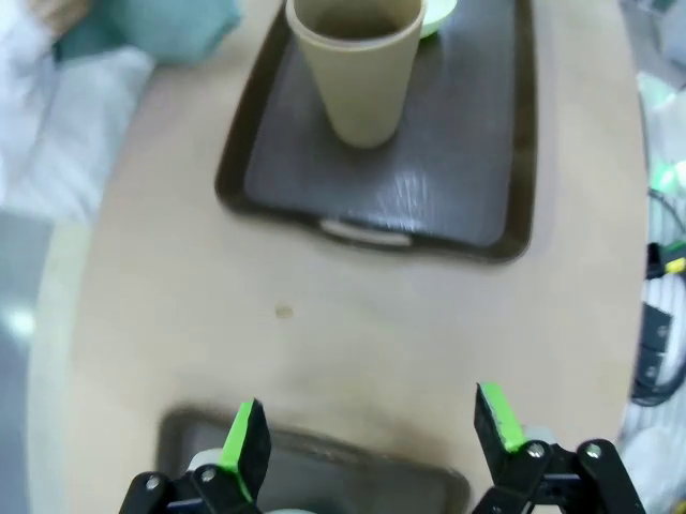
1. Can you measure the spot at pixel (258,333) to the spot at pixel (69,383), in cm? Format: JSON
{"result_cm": 24}
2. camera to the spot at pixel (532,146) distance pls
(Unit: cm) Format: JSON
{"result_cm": 33}
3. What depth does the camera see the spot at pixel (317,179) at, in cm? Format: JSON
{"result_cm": 36}
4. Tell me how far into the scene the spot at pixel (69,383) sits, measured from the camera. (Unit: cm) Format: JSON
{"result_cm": 35}
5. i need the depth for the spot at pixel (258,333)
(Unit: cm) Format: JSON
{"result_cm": 34}
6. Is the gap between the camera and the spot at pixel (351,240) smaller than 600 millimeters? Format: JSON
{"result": true}
